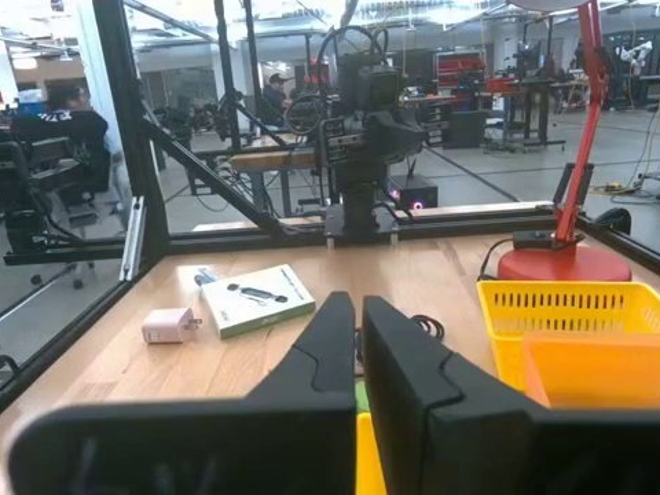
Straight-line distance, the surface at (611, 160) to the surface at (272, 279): 15.8ft.
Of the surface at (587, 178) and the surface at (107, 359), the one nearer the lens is the surface at (107, 359).
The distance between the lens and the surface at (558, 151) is 16.3ft.
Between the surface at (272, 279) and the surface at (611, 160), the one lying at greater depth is the surface at (611, 160).
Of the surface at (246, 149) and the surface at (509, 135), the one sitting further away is the surface at (509, 135).
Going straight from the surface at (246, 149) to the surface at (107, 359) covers 5.7ft.
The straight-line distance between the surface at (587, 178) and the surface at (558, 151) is 16.5ft.
